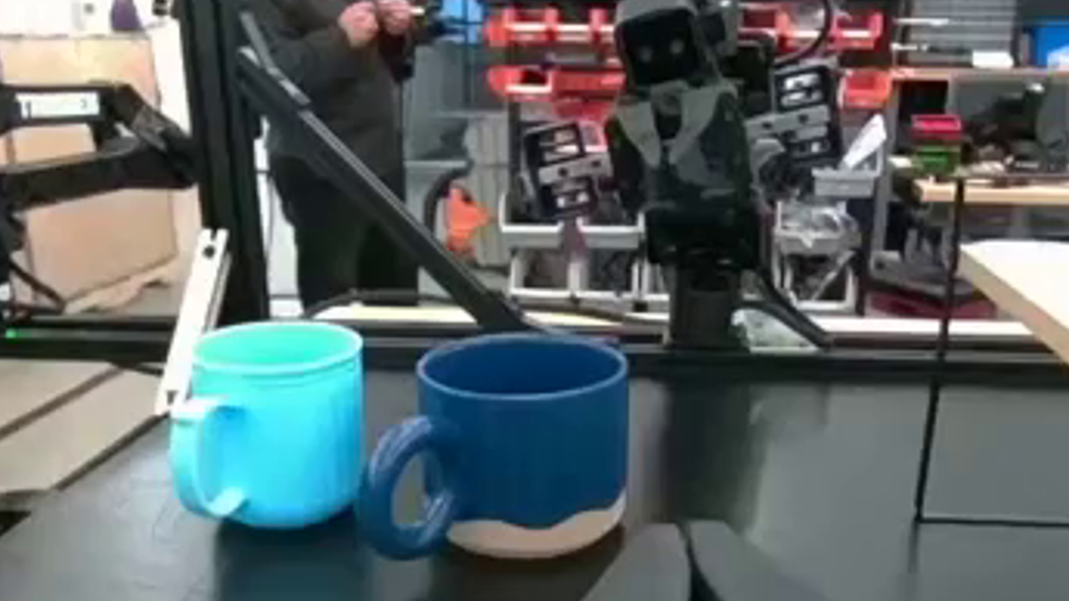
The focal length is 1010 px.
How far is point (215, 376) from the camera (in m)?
0.48
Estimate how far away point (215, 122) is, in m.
0.73
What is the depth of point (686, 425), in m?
0.66
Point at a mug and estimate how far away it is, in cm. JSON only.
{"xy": [519, 429], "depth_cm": 46.2}
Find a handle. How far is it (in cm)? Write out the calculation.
Pixel: (422, 435)
Edge pixels: (407, 419), (407, 556)
Size in pixels = 556 - 419 = 137 px
Real size ≈ 6.2 cm
Depth = focal length × real size / size in pixels = 1010 × 6.2 / 137 = 45.7 cm
